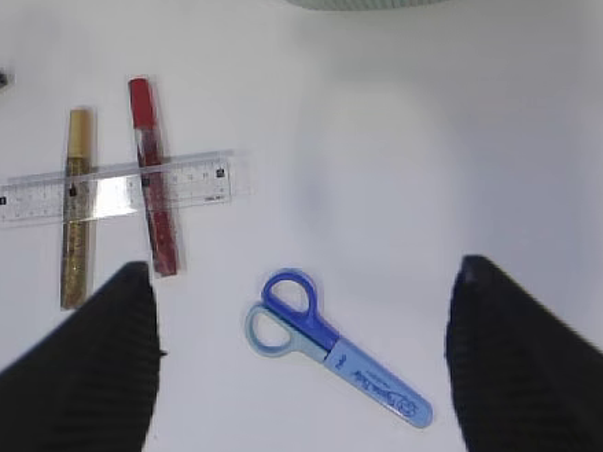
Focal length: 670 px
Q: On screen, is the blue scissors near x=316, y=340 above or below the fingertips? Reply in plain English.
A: In the frame, the blue scissors near x=316, y=340 is below the fingertips.
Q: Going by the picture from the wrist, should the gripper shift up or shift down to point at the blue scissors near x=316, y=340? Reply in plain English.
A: Should be down.
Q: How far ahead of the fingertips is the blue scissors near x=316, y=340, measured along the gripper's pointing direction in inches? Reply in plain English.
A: Still 8.7 inches.
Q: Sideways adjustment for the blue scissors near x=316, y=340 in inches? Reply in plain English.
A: Just about 0.6 inches to the right.
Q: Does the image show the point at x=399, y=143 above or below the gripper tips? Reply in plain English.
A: In the image, the point at x=399, y=143 is above the gripper tips.
